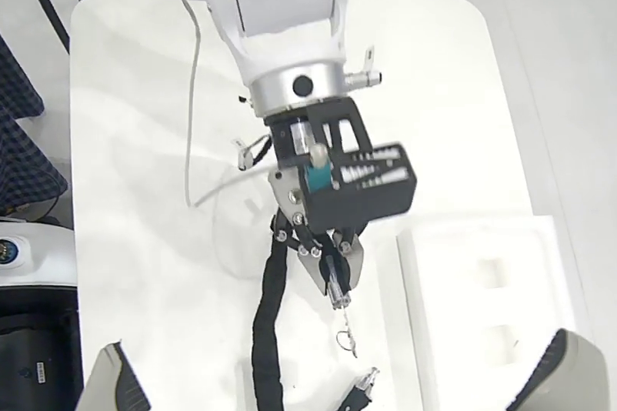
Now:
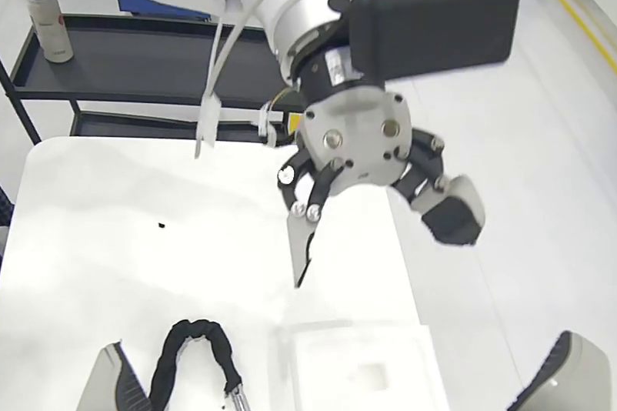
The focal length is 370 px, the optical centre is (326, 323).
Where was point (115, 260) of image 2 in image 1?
[197, 143]
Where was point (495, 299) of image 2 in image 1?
[559, 190]
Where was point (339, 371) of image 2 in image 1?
[458, 267]
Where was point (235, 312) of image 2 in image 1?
hidden
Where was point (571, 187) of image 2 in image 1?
out of view
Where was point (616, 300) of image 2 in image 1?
out of view
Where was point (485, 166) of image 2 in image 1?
[557, 28]
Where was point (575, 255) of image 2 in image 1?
out of view
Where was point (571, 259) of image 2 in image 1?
out of view
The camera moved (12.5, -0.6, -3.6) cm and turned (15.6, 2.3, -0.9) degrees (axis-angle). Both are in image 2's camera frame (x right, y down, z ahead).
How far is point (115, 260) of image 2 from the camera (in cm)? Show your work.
In image 1: (197, 143)
Lens distortion: small
Corrected for the turn = (197, 143) rotated by (-15.6, -2.3, 0.9) degrees = (194, 252)
Parallax in x = 194 − 115 = 79 px
Pixels from centre = 194 − 326 = -132 px
Depth = (focal length × move right − pixels from centre × move ahead) ÷ parallax = (370 × 12.5 − (-132) × (-3.6)) ÷ 79 = (4625 − 475.2) ÷ 79 = 4149.8 ÷ 79 = 52.5 cm
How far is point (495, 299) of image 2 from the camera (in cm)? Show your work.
In image 1: (559, 190)
Lens distortion: too large to triangulate
Depth ≈ 140.2 cm
